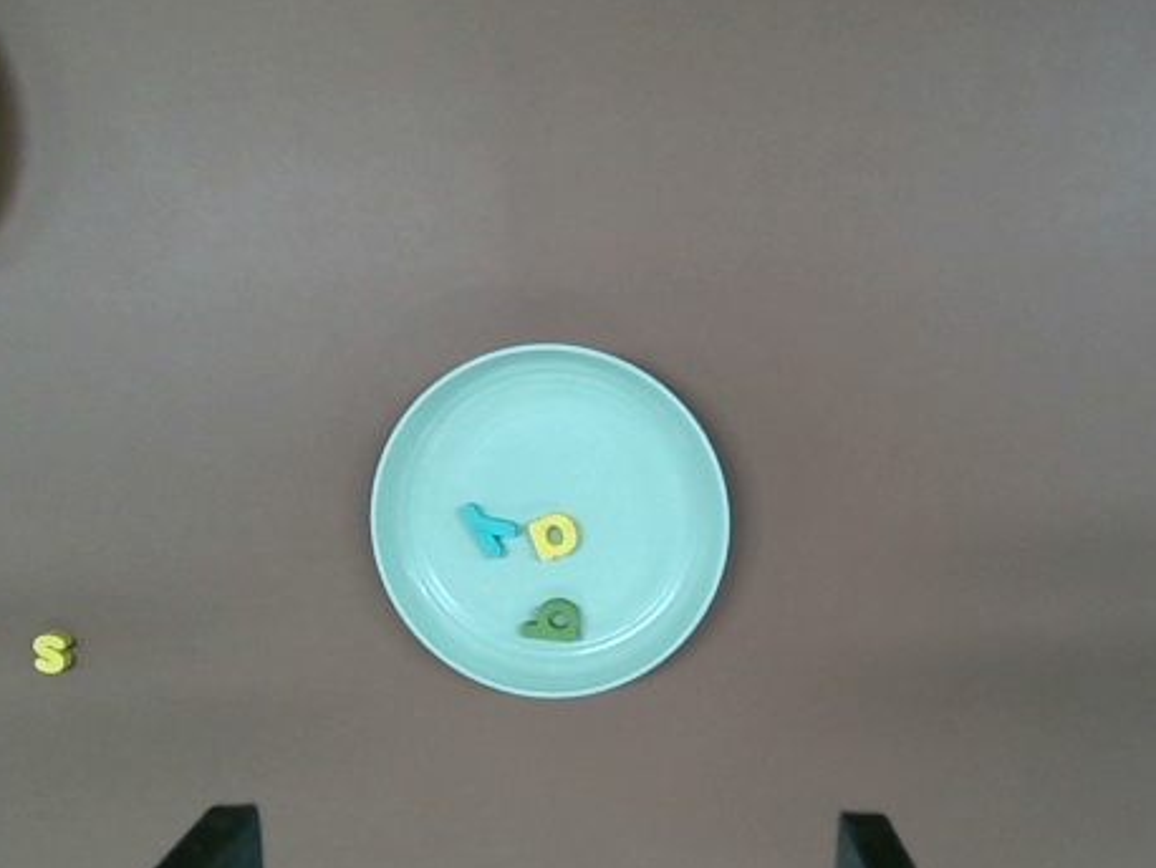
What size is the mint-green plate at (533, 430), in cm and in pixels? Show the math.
Actual span ≈ 19.8 cm
Edge pixels: (372, 521), (728, 521)
Apparent span = 728 − 372 = 356 px
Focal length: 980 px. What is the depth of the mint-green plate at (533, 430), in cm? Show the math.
Depth = focal length × actual span / apparent span = 980 × 19.8 / 356 = 54.5 cm
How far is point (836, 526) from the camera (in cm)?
55.3
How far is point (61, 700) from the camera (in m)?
0.604
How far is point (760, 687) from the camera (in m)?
0.571
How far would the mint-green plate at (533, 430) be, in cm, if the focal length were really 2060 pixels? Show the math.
Depth = focal length × actual span / apparent span = 2060 × 19.8 / 356 = 114.6 cm
